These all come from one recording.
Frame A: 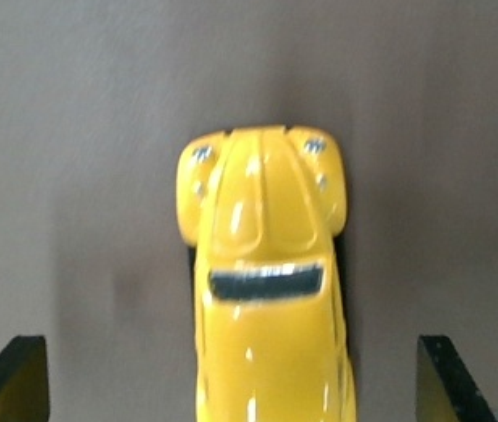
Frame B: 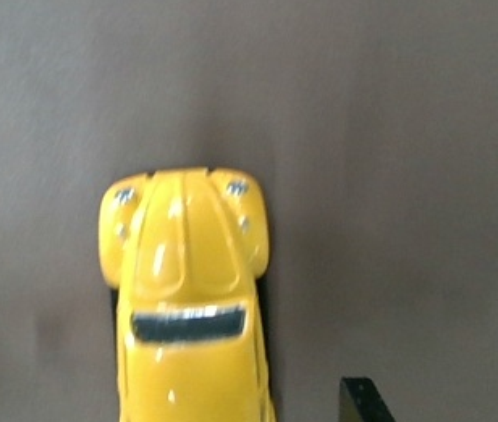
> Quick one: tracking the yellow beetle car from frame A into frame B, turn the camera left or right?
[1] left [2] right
1
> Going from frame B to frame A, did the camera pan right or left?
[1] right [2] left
2
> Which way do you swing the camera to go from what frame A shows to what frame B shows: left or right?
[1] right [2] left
1
